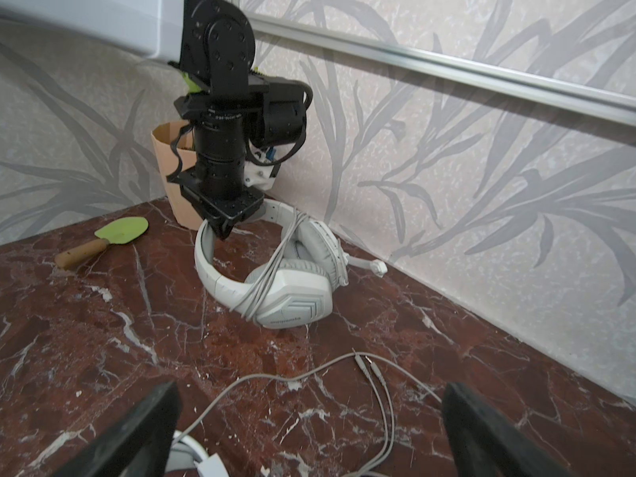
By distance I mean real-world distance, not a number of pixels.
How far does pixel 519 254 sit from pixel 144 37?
0.641 m

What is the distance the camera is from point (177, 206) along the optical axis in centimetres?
56.2

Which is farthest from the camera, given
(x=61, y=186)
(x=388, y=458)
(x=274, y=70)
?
(x=274, y=70)

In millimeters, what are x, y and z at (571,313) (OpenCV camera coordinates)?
(472, 131, 523)

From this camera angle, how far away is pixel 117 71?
55.9 cm

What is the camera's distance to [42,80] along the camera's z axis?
0.473 meters

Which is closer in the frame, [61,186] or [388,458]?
[388,458]

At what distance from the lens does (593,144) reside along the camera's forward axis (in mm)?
433

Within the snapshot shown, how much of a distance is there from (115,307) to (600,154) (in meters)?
0.788

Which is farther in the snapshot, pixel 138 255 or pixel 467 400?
pixel 138 255

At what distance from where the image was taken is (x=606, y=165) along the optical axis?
433 mm

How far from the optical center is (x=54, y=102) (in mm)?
497

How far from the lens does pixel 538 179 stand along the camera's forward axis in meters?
0.482

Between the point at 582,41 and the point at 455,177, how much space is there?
0.234 metres

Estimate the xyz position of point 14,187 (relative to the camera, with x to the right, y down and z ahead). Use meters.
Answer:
(-0.594, -0.093, 0.498)

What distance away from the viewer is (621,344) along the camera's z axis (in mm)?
497

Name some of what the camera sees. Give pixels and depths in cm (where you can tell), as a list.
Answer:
- greyish-white headphones [286, 284]: 31.0 cm
- loose pale cable [293, 379]
- green trowel [123, 231]: 54.3 cm

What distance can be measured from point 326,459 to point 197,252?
0.928 ft
